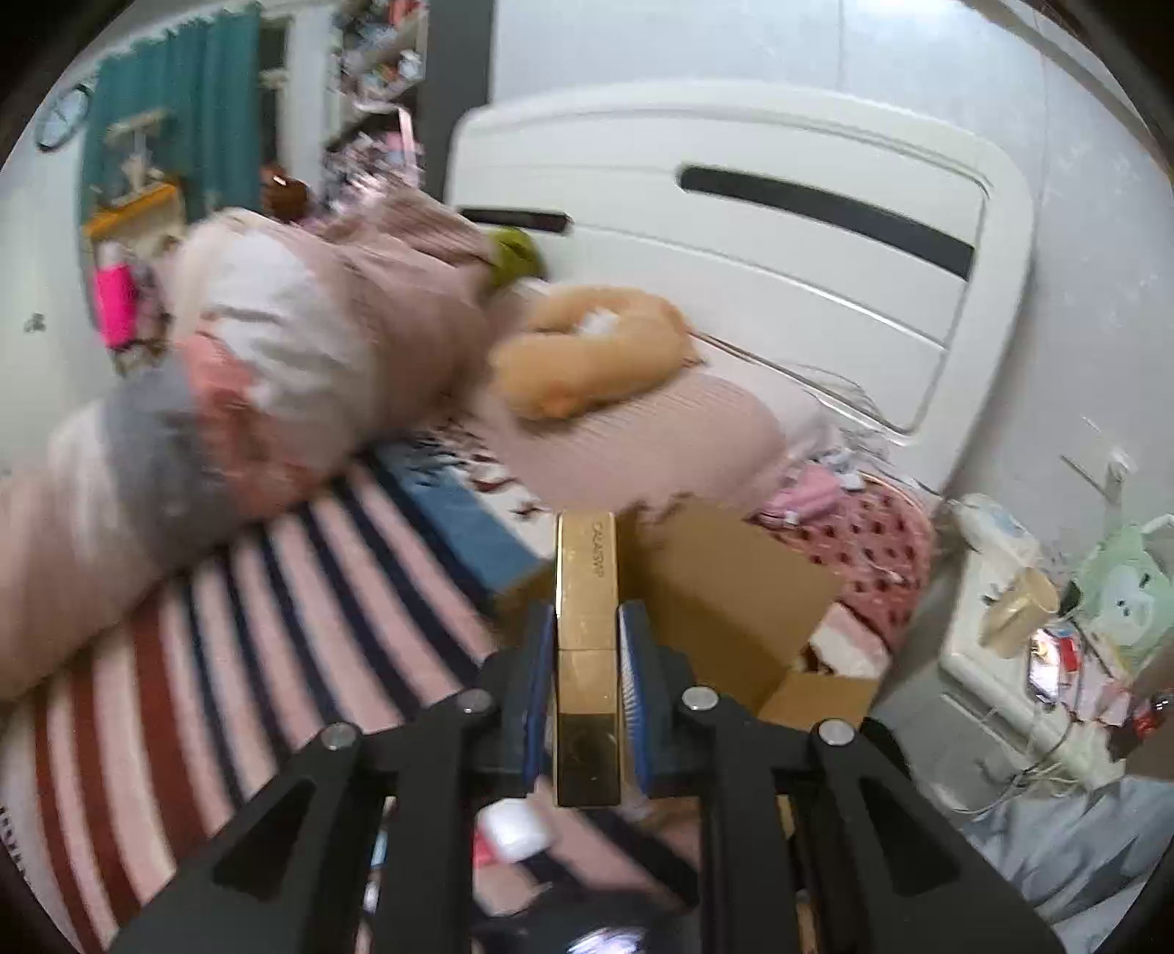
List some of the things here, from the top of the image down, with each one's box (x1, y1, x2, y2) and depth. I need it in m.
- white bed headboard: [446, 81, 1034, 490], 0.491 m
- orange plush pillow: [489, 286, 696, 420], 0.547 m
- pink pillow: [465, 370, 792, 516], 0.517 m
- cardboard box: [497, 499, 878, 730], 0.322 m

